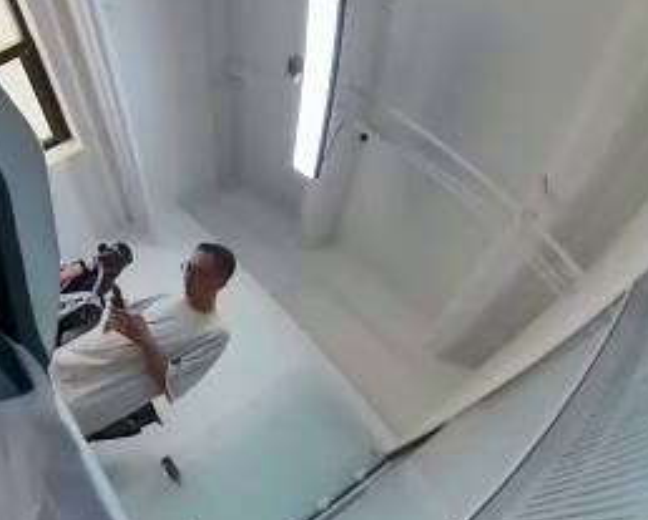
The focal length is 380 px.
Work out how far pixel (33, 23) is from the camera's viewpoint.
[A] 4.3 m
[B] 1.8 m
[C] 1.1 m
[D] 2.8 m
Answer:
B
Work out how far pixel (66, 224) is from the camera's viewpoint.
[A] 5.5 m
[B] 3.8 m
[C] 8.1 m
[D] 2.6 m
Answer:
D
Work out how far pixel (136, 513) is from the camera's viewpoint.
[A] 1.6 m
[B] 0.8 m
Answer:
A
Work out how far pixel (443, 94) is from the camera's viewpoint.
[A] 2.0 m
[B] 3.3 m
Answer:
A
